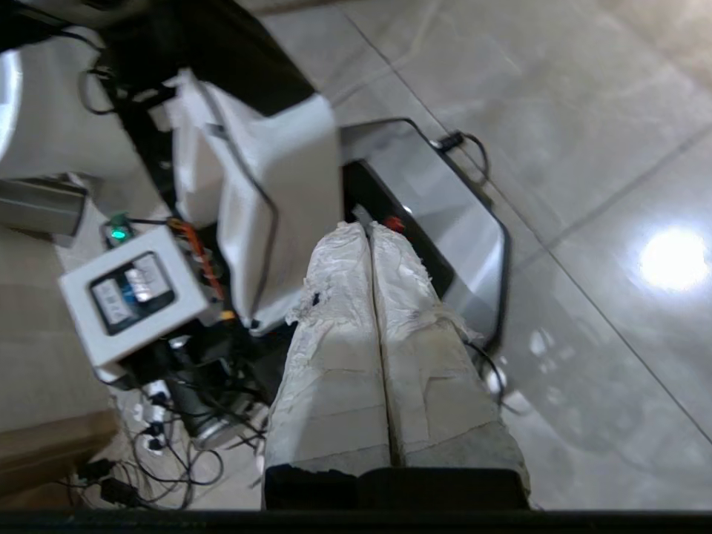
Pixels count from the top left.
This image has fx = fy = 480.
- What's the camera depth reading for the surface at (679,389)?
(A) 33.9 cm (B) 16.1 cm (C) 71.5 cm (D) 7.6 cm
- (C)
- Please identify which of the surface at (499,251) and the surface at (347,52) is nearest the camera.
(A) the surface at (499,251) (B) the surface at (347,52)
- (A)
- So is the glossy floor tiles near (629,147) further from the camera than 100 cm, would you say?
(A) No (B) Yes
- (A)
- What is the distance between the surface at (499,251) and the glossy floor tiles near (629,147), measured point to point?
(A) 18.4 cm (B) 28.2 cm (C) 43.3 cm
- (B)
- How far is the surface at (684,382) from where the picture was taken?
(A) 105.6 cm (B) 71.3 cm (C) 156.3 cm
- (B)
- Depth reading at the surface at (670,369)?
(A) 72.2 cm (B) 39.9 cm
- (A)
